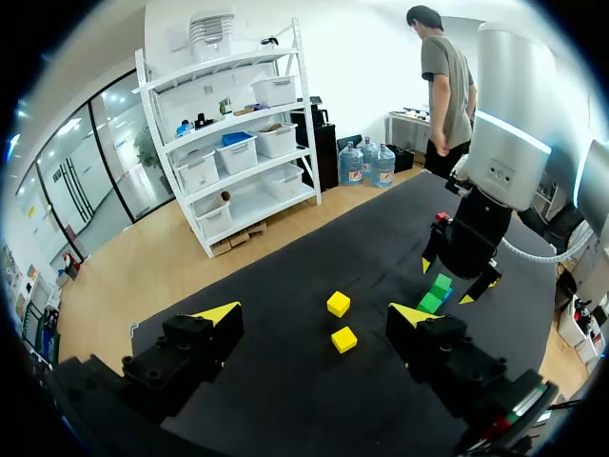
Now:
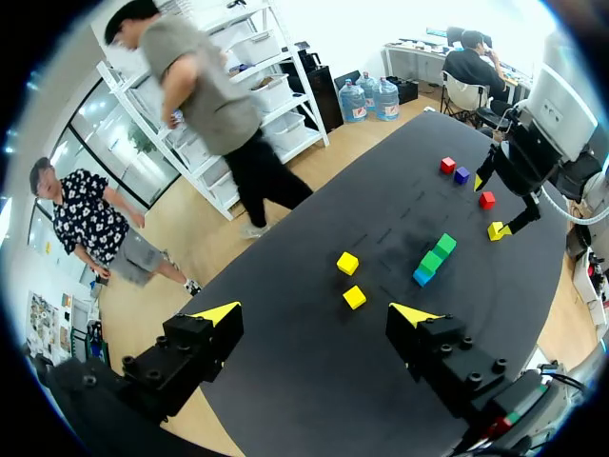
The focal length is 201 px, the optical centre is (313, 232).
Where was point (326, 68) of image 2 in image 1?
[333, 126]
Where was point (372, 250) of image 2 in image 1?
[365, 294]
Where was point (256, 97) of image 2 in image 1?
[263, 140]
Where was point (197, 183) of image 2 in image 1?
[187, 209]
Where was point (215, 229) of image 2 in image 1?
[193, 262]
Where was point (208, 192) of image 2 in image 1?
[195, 223]
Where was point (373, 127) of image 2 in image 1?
[366, 191]
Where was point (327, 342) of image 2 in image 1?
[307, 387]
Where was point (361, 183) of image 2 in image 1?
[356, 230]
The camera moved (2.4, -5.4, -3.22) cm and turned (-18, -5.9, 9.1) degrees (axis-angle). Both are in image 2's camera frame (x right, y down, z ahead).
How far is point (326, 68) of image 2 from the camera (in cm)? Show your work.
Match in image 1: (333, 126)
Lens distortion: too large to triangulate
Depth by eye ~ 131.0 cm
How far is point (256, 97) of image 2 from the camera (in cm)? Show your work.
Match in image 1: (263, 140)
Lens distortion: too large to triangulate
Depth by eye ~ 115.6 cm
